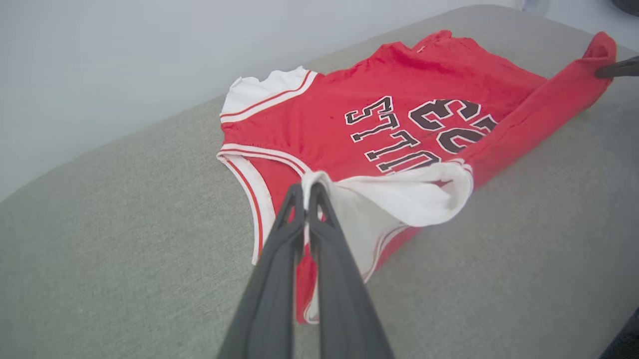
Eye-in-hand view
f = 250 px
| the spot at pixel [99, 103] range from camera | 46.6 centimeters |
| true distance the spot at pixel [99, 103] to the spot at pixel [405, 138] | 56.8 centimeters |
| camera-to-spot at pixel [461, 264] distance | 20.7 centimeters |
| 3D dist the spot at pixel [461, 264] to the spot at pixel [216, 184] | 25.4 centimeters |
